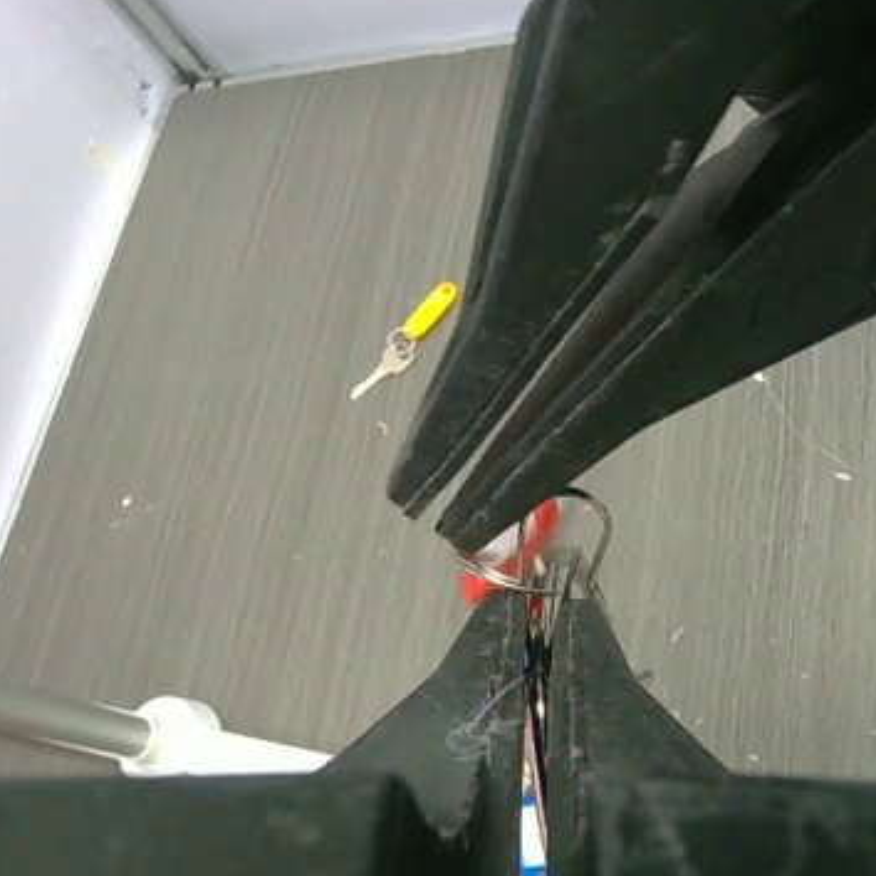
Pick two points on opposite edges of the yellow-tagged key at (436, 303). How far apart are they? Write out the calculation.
True size ≈ 4.7 cm
Opposite edges: (406, 334), (455, 285)
Apparent size = √((455 − 406)² + (334 − 285)²) = 69 px
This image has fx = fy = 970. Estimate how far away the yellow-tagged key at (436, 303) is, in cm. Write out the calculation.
Distance from the camera = focal length × true size ÷ apparent size = 970 × 4.7 ÷ 69 = 66.1 cm
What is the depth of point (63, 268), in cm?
79.4
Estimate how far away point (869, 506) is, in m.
0.514
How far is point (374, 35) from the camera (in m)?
0.805
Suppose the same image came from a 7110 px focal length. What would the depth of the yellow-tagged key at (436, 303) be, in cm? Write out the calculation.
Distance from the camera = focal length × true size ÷ apparent size = 7110 × 4.7 ÷ 69 = 484.3 cm
